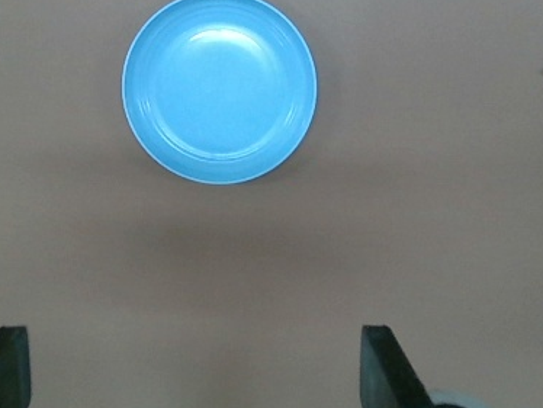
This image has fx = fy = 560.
The forward distance from the fingertips along the tool axis to the blue plate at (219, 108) is 43 cm.
In the wrist camera image, the vertical offset of the blue plate from the gripper's pointing line is 4 cm up.
